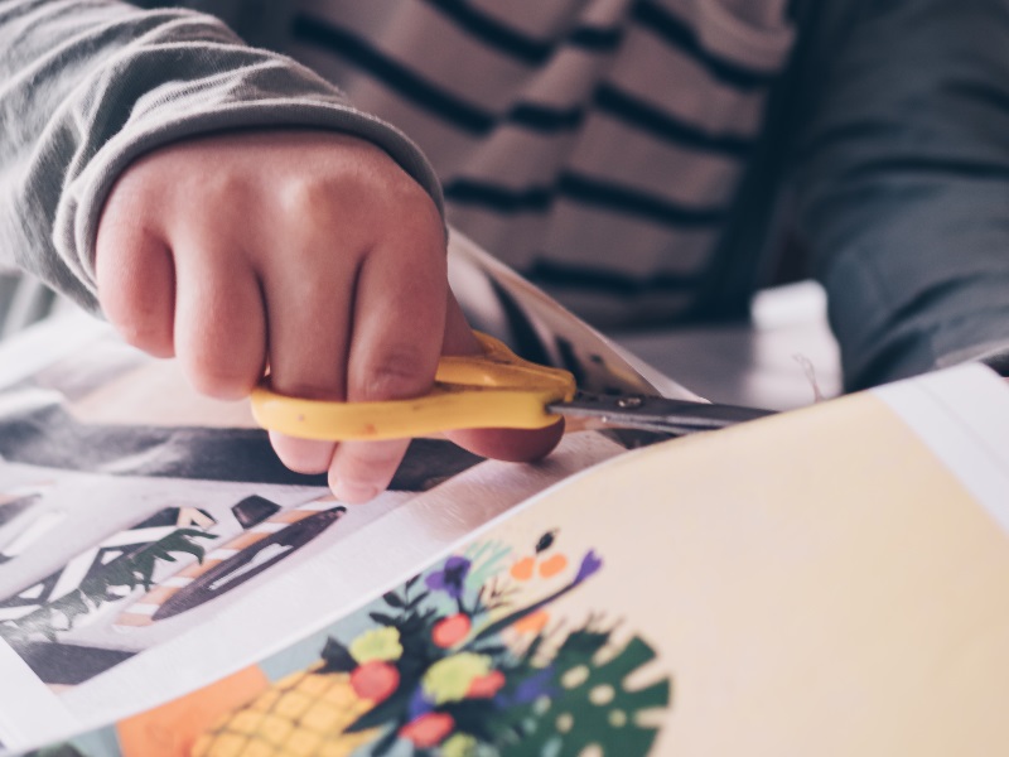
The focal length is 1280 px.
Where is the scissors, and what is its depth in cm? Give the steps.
Location: (489, 404)
Edge pixels: (255, 408), (769, 411)
Size in the image = √((769 - 255)² + (411 - 408)²) = 514 px
Physical size ≈ 10.5 cm
Depth = focal length · physical size / size in the image = 1280 · 10.5 / 514 = 26.1 cm
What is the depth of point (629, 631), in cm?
23.1
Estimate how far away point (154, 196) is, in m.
0.242
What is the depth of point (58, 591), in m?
0.278
